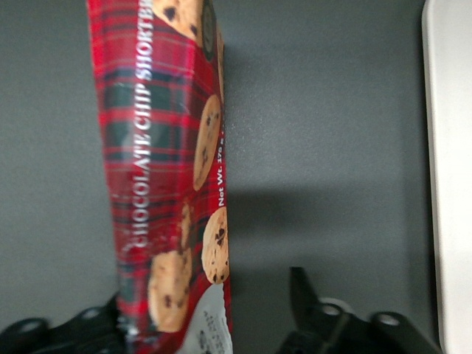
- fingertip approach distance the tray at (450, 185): 26 mm.
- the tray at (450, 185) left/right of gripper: Right.
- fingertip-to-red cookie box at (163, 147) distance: 92 mm.
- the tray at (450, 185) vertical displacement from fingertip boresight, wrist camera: Up 46 mm.
